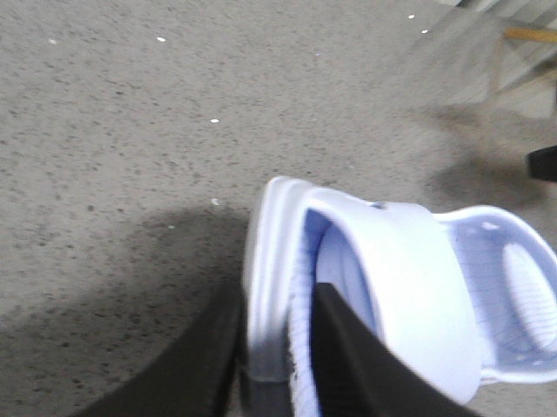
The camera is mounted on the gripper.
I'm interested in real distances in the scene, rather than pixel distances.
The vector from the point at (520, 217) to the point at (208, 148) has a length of 37.9 centimetres.
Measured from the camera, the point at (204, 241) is 24.1 centimetres away.
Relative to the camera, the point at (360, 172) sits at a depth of 35.5 centimetres.
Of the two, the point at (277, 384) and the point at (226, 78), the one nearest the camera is the point at (277, 384).
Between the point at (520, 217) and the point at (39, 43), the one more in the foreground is the point at (39, 43).
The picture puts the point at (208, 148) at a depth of 27.6 centimetres.
